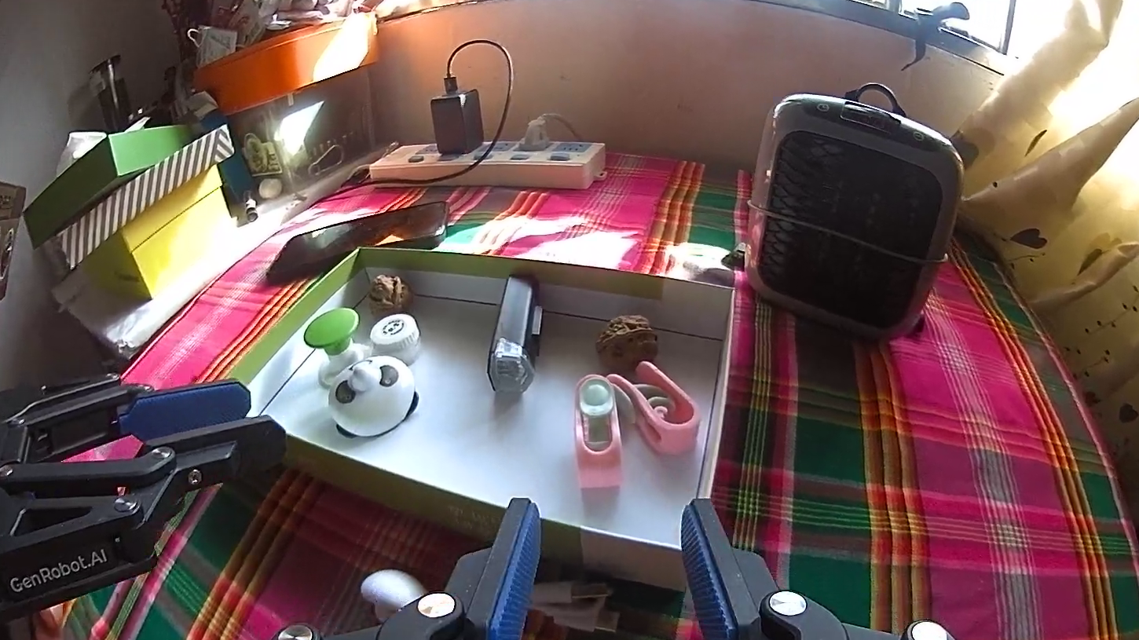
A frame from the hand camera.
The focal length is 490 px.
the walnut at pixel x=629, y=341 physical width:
3.0 cm.
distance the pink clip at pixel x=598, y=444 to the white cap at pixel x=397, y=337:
12.7 cm.
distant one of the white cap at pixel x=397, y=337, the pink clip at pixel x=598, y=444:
The white cap.
